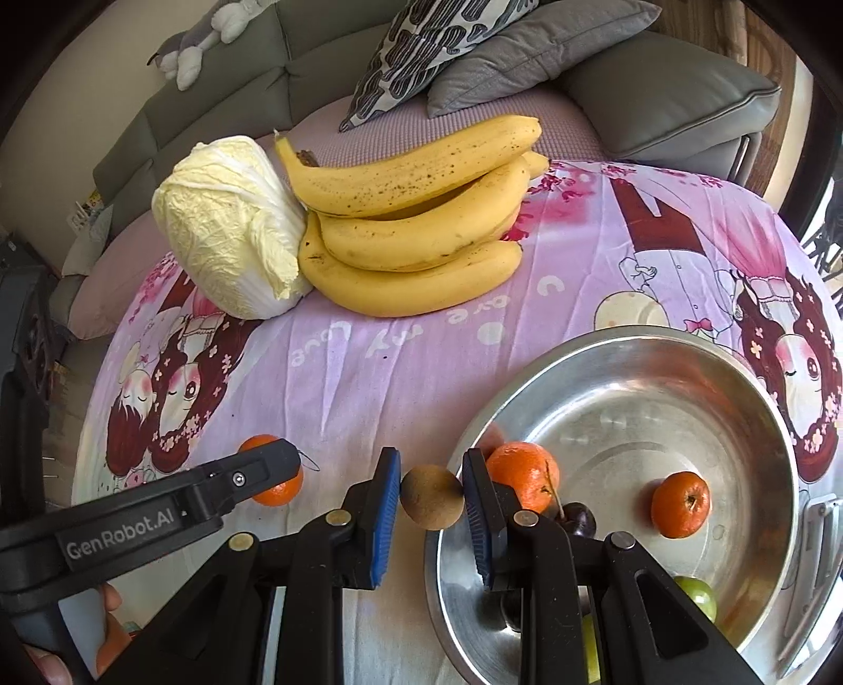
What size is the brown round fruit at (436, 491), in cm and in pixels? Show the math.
Physical span ~ 2.3 cm
Edges: (410, 518), (454, 474)
Span in pixels = sqrt((454 - 410)**2 + (518 - 474)**2) = 62 px
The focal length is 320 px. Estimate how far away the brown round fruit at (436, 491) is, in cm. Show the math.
Depth = focal length * physical span / span in pixels = 320 * 2.3 / 62 = 11.9 cm
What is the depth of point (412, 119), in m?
0.39
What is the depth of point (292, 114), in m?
0.71
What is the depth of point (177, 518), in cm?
6.3
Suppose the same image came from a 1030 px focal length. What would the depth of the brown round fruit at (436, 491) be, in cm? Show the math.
Depth = focal length * physical span / span in pixels = 1030 * 2.3 / 62 = 38.2 cm
